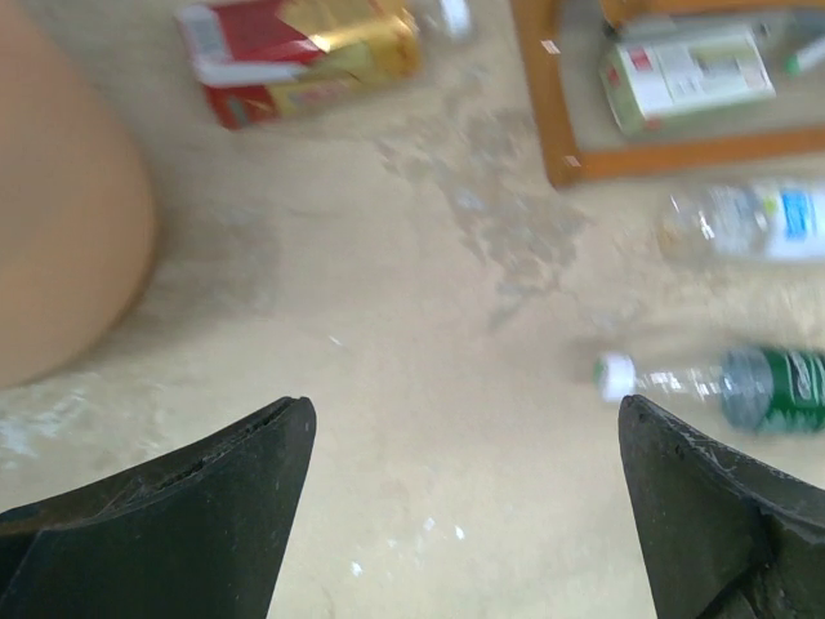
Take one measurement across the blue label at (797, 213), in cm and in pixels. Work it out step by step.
Real size: about 3.4 cm
Edges: (797, 191), (797, 239)
Size in pixels = 239 - 191 = 48 px
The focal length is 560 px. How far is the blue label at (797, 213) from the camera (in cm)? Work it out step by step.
Distance from the camera = focal length * real size / size in pixels = 560 * 3.4 / 48 = 39.7 cm
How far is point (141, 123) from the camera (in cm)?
37.5
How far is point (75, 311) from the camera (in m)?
0.30
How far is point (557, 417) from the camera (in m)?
0.40
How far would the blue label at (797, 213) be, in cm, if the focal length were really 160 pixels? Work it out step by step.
Distance from the camera = focal length * real size / size in pixels = 160 * 3.4 / 48 = 11.3 cm
